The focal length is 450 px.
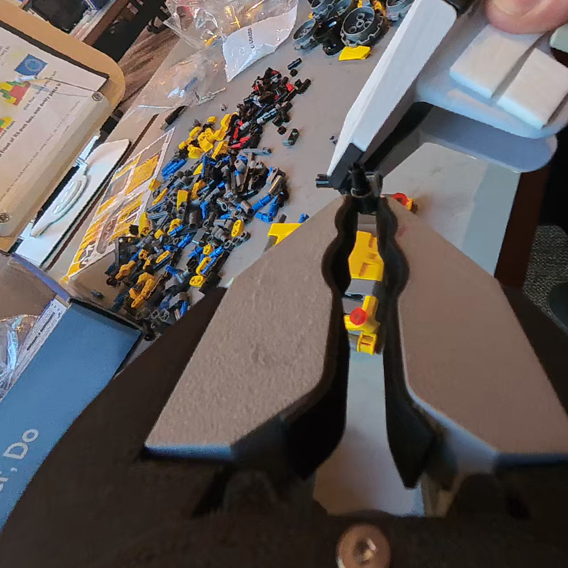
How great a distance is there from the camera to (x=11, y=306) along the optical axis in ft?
1.720

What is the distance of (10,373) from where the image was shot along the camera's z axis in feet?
1.522

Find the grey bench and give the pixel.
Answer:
[343,92]

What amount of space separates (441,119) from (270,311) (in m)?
0.110

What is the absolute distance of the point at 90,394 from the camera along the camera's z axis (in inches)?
14.18

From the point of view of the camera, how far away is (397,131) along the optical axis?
5.76 inches

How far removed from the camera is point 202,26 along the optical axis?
1.894ft

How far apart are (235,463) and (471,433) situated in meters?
0.035

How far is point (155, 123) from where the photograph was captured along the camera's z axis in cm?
66.7

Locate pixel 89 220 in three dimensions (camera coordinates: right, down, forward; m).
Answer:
(-0.238, -0.088, 0.631)

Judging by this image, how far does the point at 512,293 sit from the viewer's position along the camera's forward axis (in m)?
0.086

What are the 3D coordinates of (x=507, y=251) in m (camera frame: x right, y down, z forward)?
(0.104, -0.015, 0.188)

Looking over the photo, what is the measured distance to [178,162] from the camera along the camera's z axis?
1.669 ft
